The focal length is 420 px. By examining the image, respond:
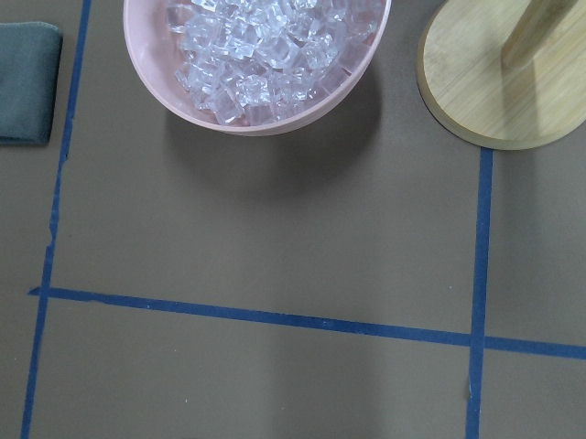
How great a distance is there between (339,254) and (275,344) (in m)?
0.10

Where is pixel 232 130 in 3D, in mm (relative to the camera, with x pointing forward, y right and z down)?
(298, -44, -62)

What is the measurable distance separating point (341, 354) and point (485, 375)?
116 millimetres

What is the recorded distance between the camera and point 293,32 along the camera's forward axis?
0.33 m

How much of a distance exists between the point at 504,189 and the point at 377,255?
11.7 centimetres

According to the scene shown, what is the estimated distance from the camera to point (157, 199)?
406mm

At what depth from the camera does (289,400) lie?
0.36 m

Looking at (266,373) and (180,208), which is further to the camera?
(180,208)

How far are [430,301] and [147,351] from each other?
10.15 inches

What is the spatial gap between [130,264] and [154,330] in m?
0.07

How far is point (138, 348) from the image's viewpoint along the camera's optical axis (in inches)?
15.51

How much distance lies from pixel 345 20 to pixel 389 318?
0.794ft

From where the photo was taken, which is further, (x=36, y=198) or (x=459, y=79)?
(x=36, y=198)

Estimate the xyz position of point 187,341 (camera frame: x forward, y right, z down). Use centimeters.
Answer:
(38.6, -9.7, 11.3)

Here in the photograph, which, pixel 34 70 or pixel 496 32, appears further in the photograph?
pixel 34 70

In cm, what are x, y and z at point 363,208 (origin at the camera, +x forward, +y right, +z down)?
(36.9, 6.0, -0.9)

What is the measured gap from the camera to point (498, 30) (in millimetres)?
351

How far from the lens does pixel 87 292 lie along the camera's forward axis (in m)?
0.41

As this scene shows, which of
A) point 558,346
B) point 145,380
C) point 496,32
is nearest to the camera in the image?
point 558,346

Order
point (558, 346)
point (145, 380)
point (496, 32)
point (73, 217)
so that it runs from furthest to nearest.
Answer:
point (73, 217) → point (145, 380) → point (496, 32) → point (558, 346)

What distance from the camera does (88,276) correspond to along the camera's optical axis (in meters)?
0.41

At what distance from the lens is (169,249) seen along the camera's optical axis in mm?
399

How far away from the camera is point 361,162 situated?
37.4cm
